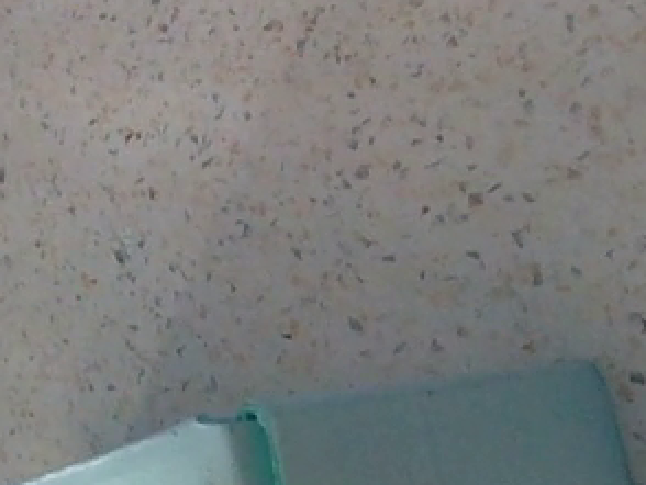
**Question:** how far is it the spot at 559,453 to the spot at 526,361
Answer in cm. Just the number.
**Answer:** 3.8

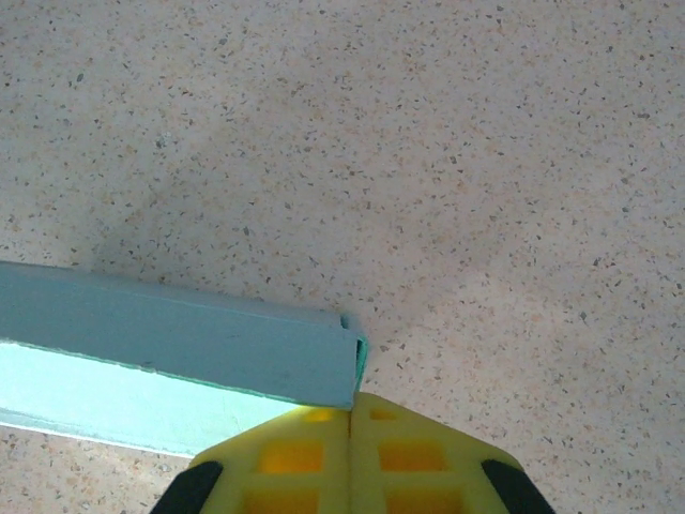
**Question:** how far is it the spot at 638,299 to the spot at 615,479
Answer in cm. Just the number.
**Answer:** 9.5

